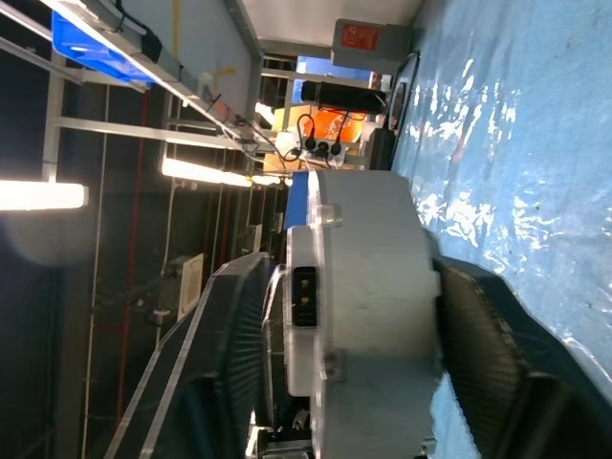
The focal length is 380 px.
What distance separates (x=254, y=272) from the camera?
0.286ft

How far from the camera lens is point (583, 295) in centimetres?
16.5

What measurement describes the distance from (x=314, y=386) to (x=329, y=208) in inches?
1.80

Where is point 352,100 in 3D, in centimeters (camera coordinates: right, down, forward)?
(12.3, -31.7, 92.0)

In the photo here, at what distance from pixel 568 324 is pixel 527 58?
0.181 m

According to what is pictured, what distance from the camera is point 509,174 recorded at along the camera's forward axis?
248 mm

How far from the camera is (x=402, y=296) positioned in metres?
0.081

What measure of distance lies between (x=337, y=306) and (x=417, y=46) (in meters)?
0.812

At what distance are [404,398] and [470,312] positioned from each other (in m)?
0.023

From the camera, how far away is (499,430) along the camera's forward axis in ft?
0.217

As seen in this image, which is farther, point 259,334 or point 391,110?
point 391,110

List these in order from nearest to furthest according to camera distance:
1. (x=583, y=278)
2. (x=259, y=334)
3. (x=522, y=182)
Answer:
(x=259, y=334), (x=583, y=278), (x=522, y=182)

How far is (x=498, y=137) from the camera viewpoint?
275 mm

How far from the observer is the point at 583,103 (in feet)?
0.614

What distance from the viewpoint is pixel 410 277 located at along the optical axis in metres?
0.084

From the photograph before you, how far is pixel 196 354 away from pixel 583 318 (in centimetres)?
17.2

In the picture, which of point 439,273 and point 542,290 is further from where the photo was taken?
point 542,290

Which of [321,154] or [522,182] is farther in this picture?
[321,154]

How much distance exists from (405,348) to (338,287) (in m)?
0.019

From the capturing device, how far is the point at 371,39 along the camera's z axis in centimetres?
81.9

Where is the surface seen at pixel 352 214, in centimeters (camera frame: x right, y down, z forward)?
(1.2, -0.4, 9.1)

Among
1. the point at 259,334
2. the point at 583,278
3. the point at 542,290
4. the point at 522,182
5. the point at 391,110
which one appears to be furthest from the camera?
the point at 391,110

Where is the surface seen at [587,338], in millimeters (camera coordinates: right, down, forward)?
(121, 46, 159)
